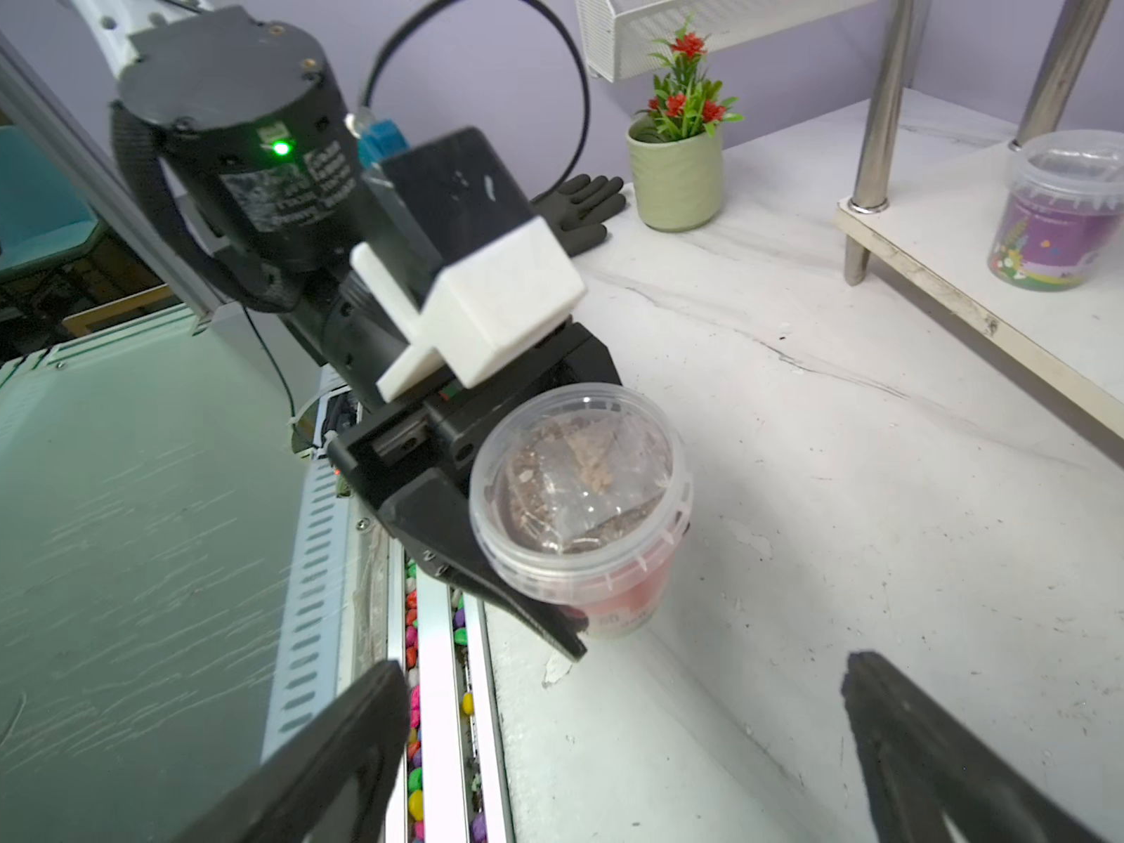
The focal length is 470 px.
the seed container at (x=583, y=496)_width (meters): 0.068
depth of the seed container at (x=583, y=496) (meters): 0.144
